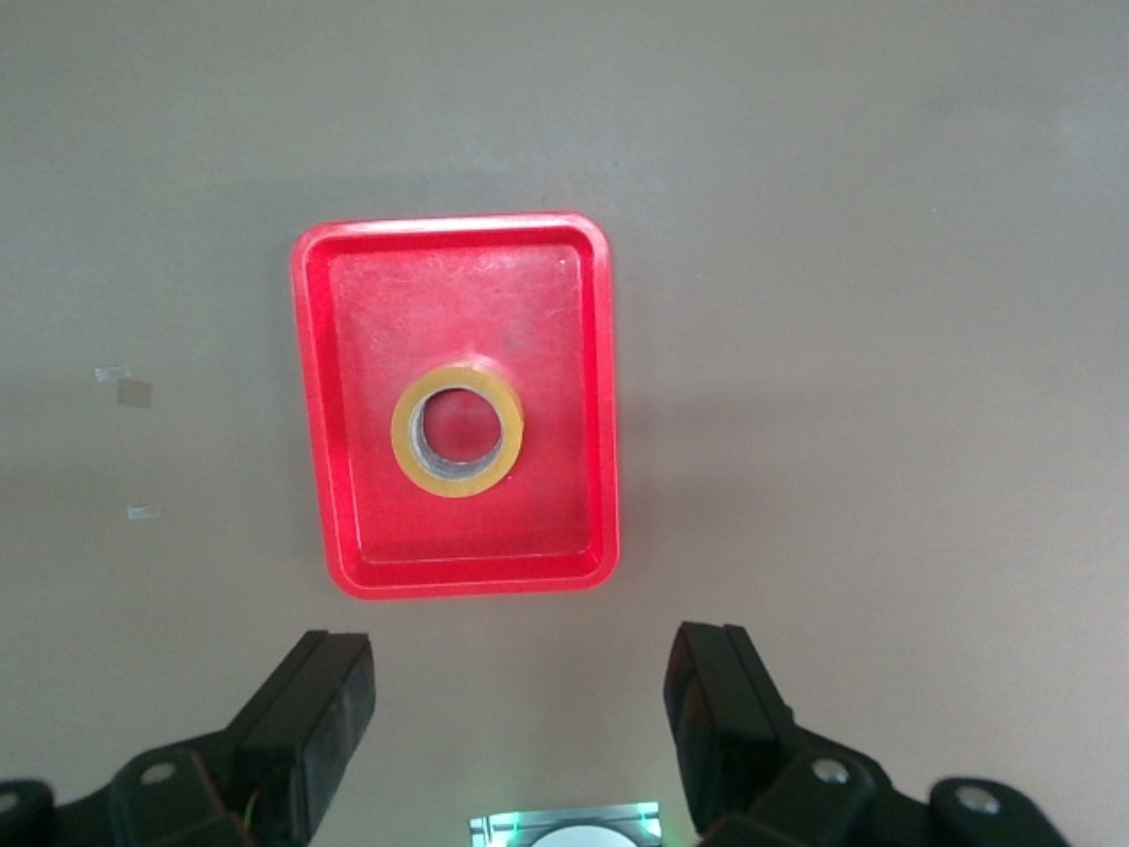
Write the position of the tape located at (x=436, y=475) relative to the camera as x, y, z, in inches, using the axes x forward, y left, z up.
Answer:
[23.0, 4.5, -1.7]
